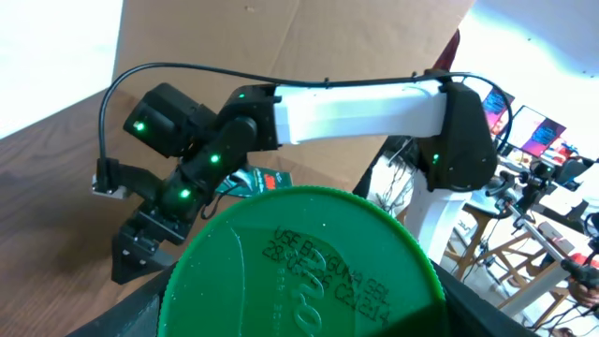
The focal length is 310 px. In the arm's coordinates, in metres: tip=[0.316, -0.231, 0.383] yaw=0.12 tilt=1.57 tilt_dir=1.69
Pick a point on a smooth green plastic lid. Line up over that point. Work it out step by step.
Smooth green plastic lid: at (299, 271)
Spot straight below the gripper: (298, 276)
Offset right in the picture: about -0.005 m
Offset up in the picture: about -0.015 m
Picture right, in the arm's axes = (cos(yaw), sin(yaw)) = (cos(0.12), sin(0.12)) = (0.993, 0.120)
Picture up, in the arm's axes = (-sin(yaw), cos(yaw)) = (-0.120, 0.993)
Move = offset right * picture right + offset up * picture up = -0.005 * (0.993, 0.120) + (-0.015) * (-0.120, 0.993) = (-0.003, -0.015) m
Target = tip + move = (0.316, -0.231) + (-0.003, -0.015) = (0.313, -0.246) m
Distance to move = sqrt((-0.003)^2 + (-0.015)^2) = 0.015 m
Already lined up (within 0.02 m)? 0.015 < 0.02, so yes
